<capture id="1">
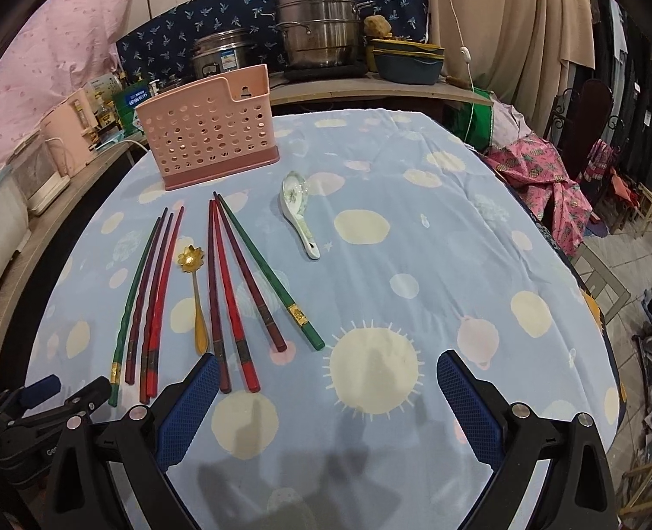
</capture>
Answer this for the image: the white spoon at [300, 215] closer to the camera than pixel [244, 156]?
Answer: yes
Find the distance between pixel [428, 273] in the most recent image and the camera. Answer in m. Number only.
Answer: 0.212
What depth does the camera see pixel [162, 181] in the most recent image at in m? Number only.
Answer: 0.372
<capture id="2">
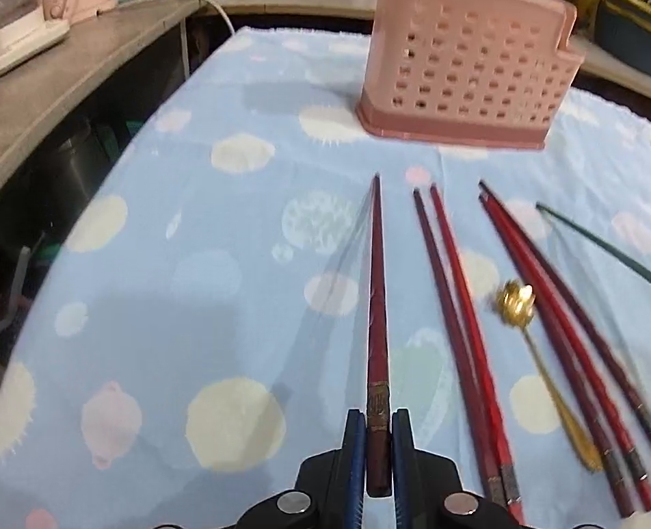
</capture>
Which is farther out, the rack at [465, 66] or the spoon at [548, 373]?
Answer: rack
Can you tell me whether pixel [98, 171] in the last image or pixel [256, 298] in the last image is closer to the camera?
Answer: pixel [256, 298] in the last image
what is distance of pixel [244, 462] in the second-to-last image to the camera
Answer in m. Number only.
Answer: 0.128
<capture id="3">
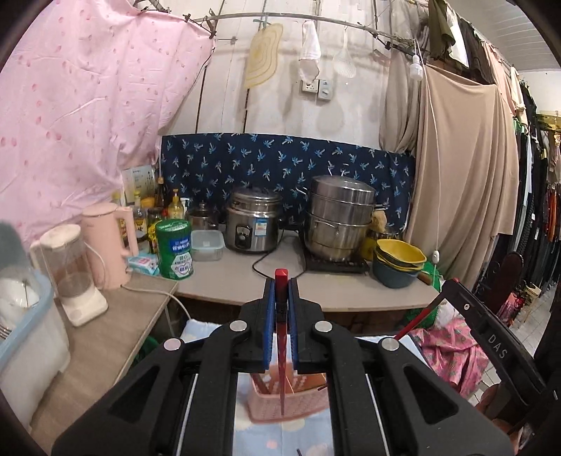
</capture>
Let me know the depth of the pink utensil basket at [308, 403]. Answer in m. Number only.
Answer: 0.282
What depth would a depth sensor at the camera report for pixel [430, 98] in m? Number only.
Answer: 0.794
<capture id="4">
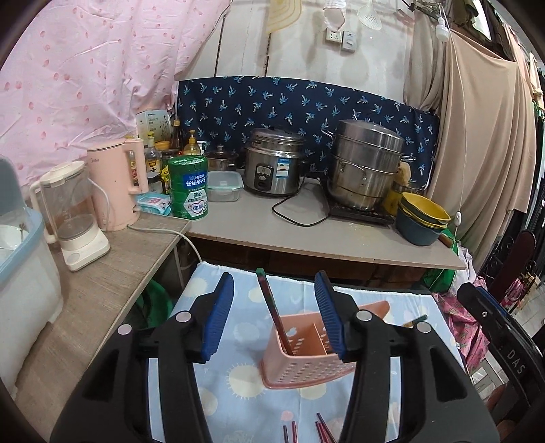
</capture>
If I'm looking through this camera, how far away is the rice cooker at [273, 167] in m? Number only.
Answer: 0.778
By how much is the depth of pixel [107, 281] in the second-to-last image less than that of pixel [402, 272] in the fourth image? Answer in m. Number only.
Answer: 0.264
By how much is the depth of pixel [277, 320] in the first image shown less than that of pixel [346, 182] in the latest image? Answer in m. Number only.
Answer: 0.534
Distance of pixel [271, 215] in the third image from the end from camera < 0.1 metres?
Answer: no
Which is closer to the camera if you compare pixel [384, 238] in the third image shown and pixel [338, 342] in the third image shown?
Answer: pixel [338, 342] in the third image shown
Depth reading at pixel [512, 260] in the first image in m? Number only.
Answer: 0.214
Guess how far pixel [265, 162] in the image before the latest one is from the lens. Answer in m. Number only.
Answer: 1.069
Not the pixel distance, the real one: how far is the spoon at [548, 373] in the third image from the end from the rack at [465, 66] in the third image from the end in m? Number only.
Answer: 0.234
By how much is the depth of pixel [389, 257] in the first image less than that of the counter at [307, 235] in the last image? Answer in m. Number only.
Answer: 0.419
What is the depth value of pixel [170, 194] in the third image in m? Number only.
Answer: 1.069
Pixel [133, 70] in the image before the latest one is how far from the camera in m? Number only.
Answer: 0.570
